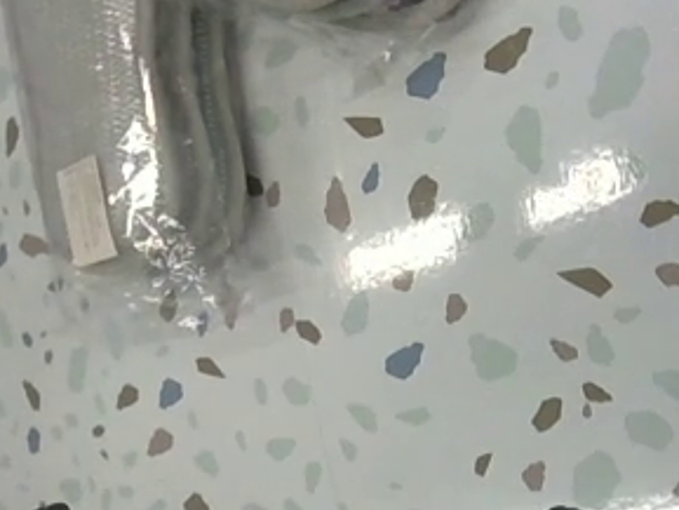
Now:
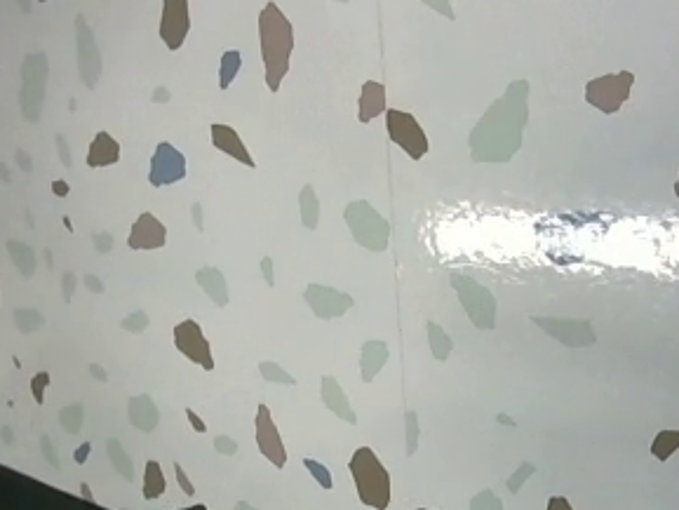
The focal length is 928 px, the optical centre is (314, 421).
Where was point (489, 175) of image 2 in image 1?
[356, 341]
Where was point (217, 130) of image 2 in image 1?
[200, 362]
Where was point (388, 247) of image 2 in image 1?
[310, 401]
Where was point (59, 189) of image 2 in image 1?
[98, 431]
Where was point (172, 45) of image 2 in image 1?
[168, 319]
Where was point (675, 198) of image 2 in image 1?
[447, 324]
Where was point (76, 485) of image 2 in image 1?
out of view
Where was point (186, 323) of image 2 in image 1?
[192, 496]
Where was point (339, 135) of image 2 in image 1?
[271, 343]
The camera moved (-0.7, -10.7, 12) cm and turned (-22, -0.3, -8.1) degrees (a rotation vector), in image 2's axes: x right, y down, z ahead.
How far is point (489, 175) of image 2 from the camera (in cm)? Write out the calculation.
Same point in image 1: (356, 341)
Lens distortion: small
Without the rotation = (356, 341) rotated by (22, 0.3, 8.1) degrees = (406, -41)
Disparity in y = -41 - 175 = -216 px
Pixels from centre = -41 - 421 = -462 px
Depth = (focal length · move down - pixels from centre · move ahead) / disparity = (928 · (-10.7) - (-462) · 12) / (-216) = (-9929.6 - (-5544)) / (-216) = -4385.6 / (-216) = 20.3 cm
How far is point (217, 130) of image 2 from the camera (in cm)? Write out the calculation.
Same point in image 1: (200, 362)
Lens distortion: small
Without the rotation = (200, 362) rotated by (22, 0.3, 8.1) degrees = (230, -41)
Disparity in y = -41 - 130 = -171 px
Pixels from centre = -41 - 421 = -462 px
Depth = (focal length · move down - pixels from centre · move ahead) / disparity = (928 · (-10.7) - (-462) · 12) / (-171) = (-9929.6 - (-5544)) / (-171) = -4385.6 / (-171) = 25.6 cm
